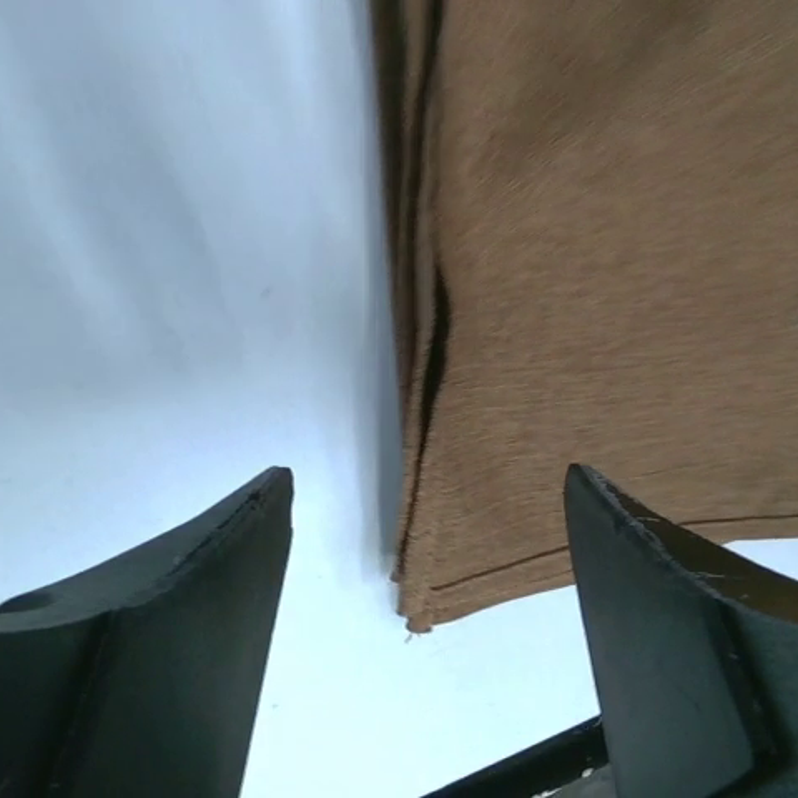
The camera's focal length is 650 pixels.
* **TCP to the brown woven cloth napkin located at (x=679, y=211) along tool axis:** 0.081 meters
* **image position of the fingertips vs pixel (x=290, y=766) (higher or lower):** higher
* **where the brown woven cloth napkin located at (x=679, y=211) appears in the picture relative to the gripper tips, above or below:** above
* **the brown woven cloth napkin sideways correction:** right: 0.076 meters
